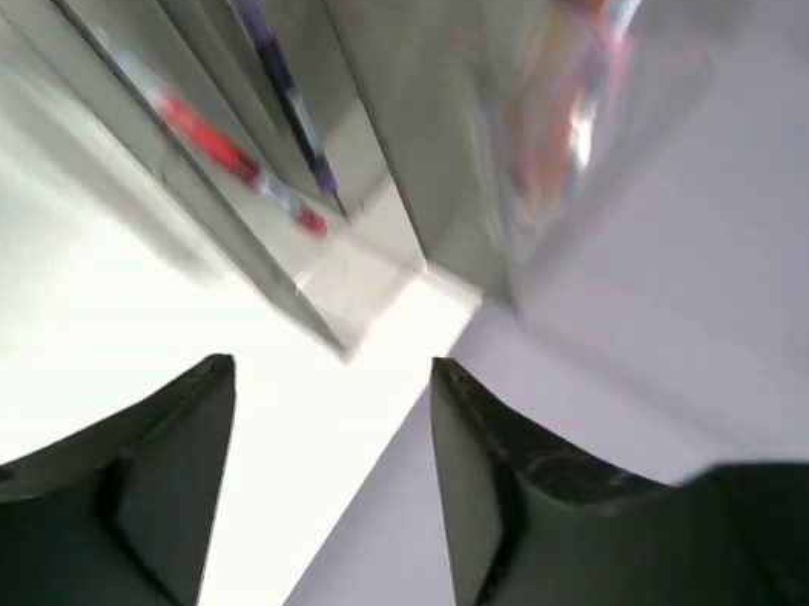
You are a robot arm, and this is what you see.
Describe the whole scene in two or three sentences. Two dark gripper fingers reach in from the bottom of a blurry, tilted view. Above them is a pale divided holder with a red pen-like item and a dark purple one lying in its compartments, and something clear with colourful contents is at the upper right. The surface is bright white on the left and pale lavender-grey on the right.
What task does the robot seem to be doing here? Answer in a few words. Probably picking or sorting pens
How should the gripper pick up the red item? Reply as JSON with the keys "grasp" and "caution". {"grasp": "close the fingers across its narrow width, near the middle", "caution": "avoid hitting the compartment walls beside it"}
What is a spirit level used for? It is used to check whether a surface is perfectly horizontal or vertical.
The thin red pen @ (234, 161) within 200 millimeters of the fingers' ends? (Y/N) Y
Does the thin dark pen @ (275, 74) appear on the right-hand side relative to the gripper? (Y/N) N
